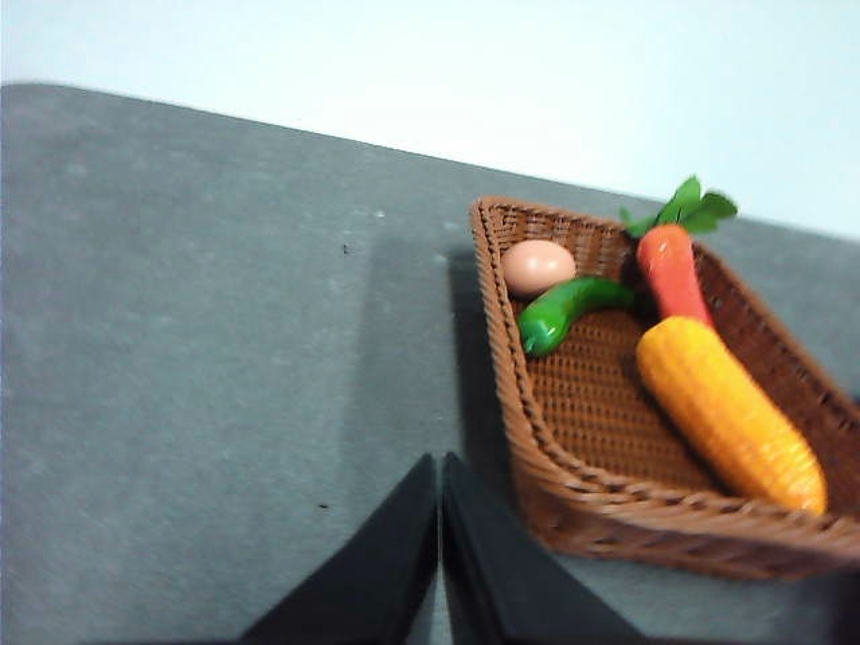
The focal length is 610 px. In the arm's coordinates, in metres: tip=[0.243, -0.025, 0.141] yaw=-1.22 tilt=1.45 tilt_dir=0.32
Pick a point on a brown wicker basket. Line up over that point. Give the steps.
Brown wicker basket: at (578, 501)
Going straight down, the gripper lands: below the picture
Error right in the picture ≈ 0.065 m
Error up in the picture ≈ 0.069 m
Picture right, in the arm's axes = (cos(yaw), sin(yaw)) = (cos(-1.22), sin(-1.22)) = (0.344, -0.939)
Picture up, in the arm's axes = (-sin(yaw), cos(yaw)) = (0.939, 0.344)
Move = error right × picture right + error up × picture up = 0.065 × (0.344, -0.939) + 0.069 × (0.939, 0.344) = (0.087, -0.037) m
Target = tip + move = (0.243, -0.025) + (0.087, -0.037) = (0.330, -0.062) m
Length of the move = √(0.087² + (-0.037)²) = 0.095 m
Lined up before moving (within 0.02 m)? 0.095 ≥ 0.02, so no
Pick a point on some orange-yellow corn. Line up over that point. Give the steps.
Orange-yellow corn: at (728, 410)
Going straight down, the gripper lands: below the picture
Error right in the picture ≈ 0.166 m
Error up in the picture ≈ 0.160 m
Picture right, in the arm's axes = (cos(yaw), sin(yaw)) = (cos(-1.22), sin(-1.22)) = (0.344, -0.939)
Picture up, in the arm's axes = (-sin(yaw), cos(yaw)) = (0.939, 0.344)
Move = error right × picture right + error up × picture up = 0.166 × (0.344, -0.939) + 0.160 × (0.939, 0.344) = (0.207, -0.101) m
Target = tip + move = (0.243, -0.025) + (0.207, -0.101) = (0.450, -0.126) m
Length of the move = √(0.207² + (-0.101)²) = 0.230 m
Lined up before moving (within 0.02 m)? 0.230 ≥ 0.02, so no
